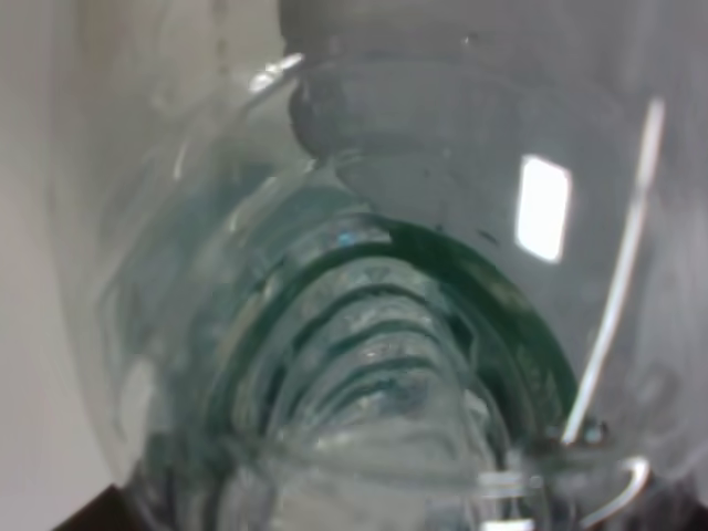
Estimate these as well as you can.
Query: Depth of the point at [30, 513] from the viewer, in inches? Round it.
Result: 8 in.
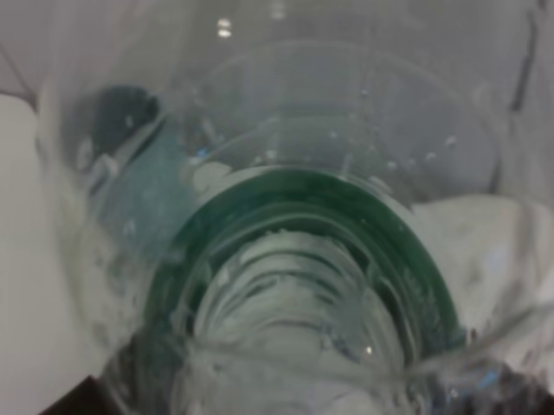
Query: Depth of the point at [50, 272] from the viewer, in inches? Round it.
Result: 14 in.
